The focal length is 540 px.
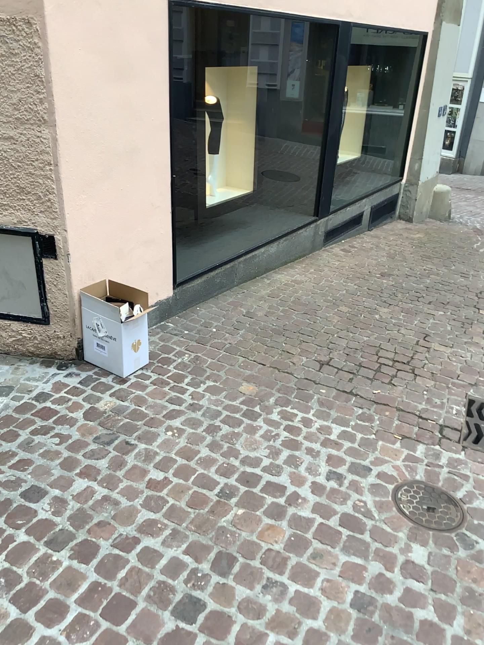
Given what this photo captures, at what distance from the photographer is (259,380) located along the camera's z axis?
9.84 feet

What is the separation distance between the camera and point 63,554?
184cm

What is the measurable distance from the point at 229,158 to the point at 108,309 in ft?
6.64

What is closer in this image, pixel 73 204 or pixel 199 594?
pixel 199 594

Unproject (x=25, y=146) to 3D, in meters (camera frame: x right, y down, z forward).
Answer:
(-1.03, -0.81, 2.56)

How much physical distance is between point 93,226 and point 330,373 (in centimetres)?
156

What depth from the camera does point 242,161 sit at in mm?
4410

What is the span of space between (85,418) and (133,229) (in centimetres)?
112

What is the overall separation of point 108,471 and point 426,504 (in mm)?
1321

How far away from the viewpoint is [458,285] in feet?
16.2

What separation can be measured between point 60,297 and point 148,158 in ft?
2.97

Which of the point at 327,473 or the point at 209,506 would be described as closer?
the point at 209,506

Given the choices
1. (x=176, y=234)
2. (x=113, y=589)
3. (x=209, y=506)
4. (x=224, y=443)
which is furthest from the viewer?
(x=176, y=234)

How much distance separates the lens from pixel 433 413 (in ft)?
9.32

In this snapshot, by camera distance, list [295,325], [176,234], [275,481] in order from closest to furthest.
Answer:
1. [275,481]
2. [295,325]
3. [176,234]

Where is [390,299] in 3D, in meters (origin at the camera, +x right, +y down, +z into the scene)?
(1.21, -0.13, 4.34)

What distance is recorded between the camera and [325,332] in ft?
11.9

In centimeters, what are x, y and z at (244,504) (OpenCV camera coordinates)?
(1, 75, 212)

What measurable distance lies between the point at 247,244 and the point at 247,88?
1.23 metres

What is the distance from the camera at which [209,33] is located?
13.6ft

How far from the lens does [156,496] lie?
2.13 meters

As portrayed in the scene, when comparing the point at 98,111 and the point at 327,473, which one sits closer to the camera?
the point at 327,473

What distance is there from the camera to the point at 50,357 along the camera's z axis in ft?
9.92
